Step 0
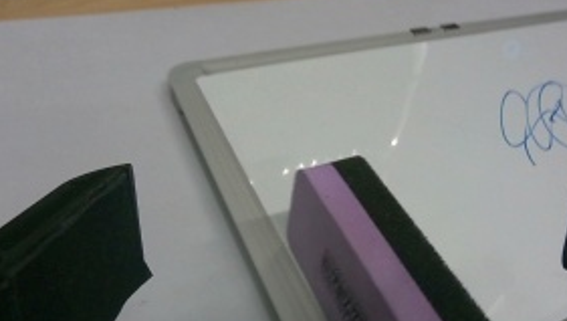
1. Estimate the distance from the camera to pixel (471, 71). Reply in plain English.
Close to 33.7 cm.
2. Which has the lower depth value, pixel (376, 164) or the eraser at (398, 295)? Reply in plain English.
Should be the eraser at (398, 295).
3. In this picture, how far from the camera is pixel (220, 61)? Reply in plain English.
I'd estimate 31.7 cm.
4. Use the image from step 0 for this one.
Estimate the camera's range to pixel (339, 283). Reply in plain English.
I'd estimate 15.8 cm.
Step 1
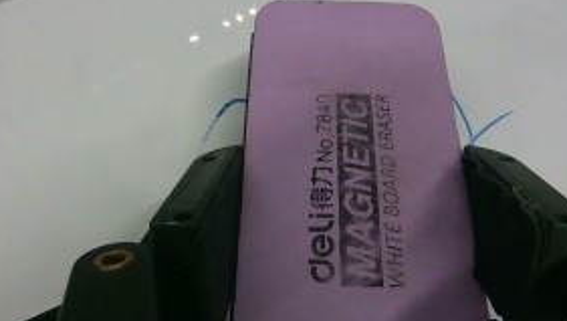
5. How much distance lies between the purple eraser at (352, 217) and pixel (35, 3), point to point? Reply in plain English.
Roughly 14.4 cm.
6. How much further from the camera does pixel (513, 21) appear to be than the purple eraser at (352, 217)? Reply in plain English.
About 7.2 cm further away.
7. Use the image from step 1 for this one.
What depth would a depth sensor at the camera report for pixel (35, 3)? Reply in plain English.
Its depth is about 16.2 cm.
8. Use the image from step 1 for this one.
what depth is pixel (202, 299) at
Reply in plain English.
7.1 cm, roughly.
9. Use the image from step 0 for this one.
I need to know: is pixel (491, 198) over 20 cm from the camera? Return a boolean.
True
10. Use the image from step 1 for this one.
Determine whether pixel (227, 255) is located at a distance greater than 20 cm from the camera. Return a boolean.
False
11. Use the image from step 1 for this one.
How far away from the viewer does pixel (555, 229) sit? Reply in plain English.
About 6.2 cm from the camera.
